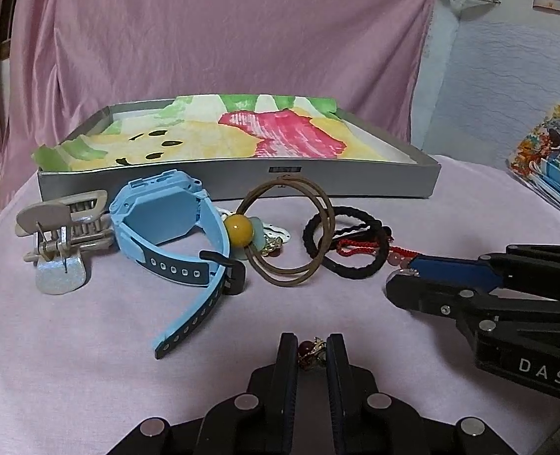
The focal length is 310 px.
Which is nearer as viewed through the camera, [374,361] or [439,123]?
[374,361]

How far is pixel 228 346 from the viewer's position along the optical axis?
4.81 inches

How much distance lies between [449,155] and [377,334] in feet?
4.623

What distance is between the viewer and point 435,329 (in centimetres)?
14.1

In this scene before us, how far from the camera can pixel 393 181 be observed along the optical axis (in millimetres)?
253

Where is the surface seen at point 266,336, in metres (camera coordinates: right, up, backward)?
(-0.007, -0.048, -0.129)

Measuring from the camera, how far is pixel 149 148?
297 mm

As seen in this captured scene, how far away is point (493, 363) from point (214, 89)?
3.429ft

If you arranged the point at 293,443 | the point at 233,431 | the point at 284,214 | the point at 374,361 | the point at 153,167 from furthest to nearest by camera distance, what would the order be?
the point at 284,214
the point at 153,167
the point at 374,361
the point at 293,443
the point at 233,431

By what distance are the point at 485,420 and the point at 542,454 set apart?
0.043m

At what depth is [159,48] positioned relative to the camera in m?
0.806

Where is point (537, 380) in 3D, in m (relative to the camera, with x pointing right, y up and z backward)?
(0.086, -0.049, -0.065)

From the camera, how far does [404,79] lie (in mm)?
1108

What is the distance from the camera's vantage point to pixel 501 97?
0.931 metres

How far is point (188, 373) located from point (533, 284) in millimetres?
173

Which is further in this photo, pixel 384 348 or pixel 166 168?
pixel 166 168

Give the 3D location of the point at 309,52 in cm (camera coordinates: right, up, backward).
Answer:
(9.0, 63.4, -97.1)

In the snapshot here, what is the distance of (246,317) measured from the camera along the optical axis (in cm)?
13.7

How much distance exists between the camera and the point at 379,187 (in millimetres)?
254

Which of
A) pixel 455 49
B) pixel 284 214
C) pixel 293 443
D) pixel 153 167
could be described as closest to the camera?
pixel 293 443

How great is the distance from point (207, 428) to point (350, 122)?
43.2cm

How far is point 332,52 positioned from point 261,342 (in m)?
1.123

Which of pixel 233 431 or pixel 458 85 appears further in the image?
pixel 458 85
